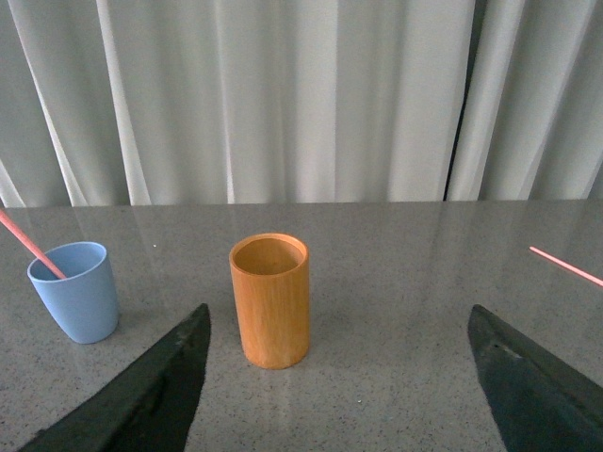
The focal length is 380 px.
Q: Quick check: the holder at x=270, y=306 wider than 6.7 inches? Reply YES or NO.
A: NO
Q: What is the maximum extent of the holder at x=270, y=306? Measure in inches. Tell me briefly.
A: 5.8 inches end to end.
Q: Depth reading at the thin pink-red stick at x=567, y=266? Measure in inches. Answer in a sentence.
A: It's about 22.4 inches away.
Q: How far into the scene is the holder at x=270, y=306, counting from the camera? Measure in inches. Tell me briefly.
A: 14.1 inches.
Q: Please estimate how far the thin pink-red stick at x=567, y=266 lies from the holder at x=270, y=306. Measure in inches. Tell me briefly.
A: About 19.1 inches.
